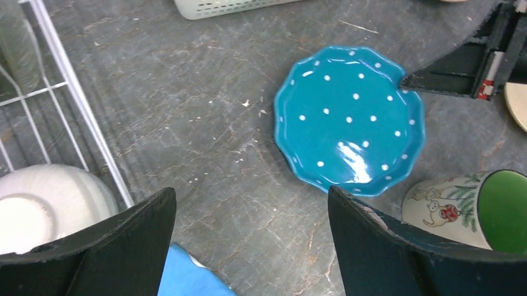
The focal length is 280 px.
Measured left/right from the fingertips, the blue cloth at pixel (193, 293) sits 64 mm left.
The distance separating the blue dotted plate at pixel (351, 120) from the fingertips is 255 mm.
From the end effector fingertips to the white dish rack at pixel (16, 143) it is 302 mm.
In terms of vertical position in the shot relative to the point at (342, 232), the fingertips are further up.
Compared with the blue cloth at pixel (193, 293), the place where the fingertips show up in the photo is higher.
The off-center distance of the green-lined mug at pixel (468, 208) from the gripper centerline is 228 mm right.
